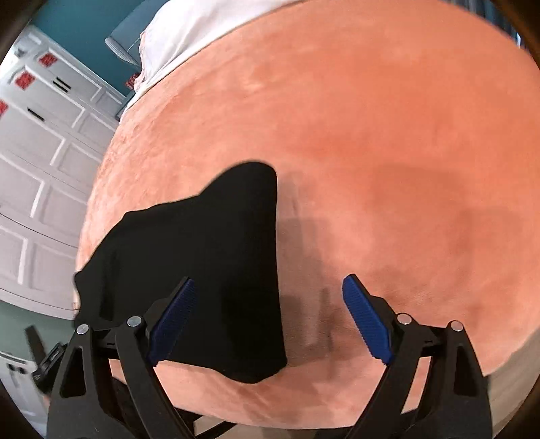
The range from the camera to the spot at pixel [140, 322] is 7 cm.
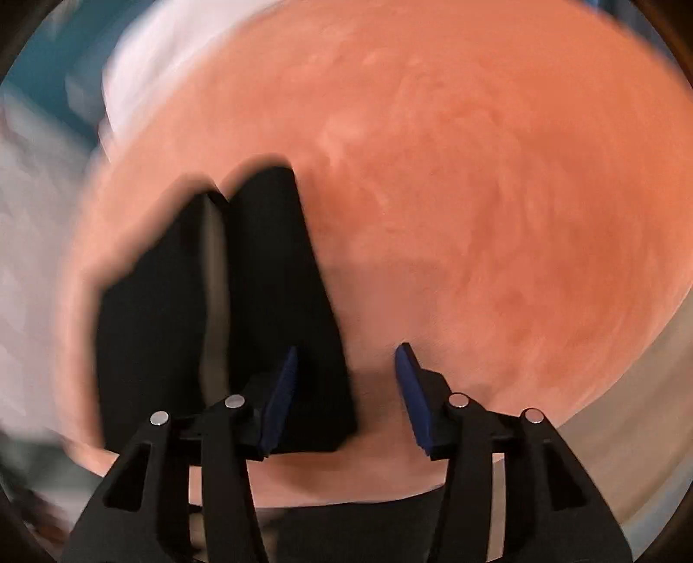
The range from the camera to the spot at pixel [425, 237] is 14 cm.
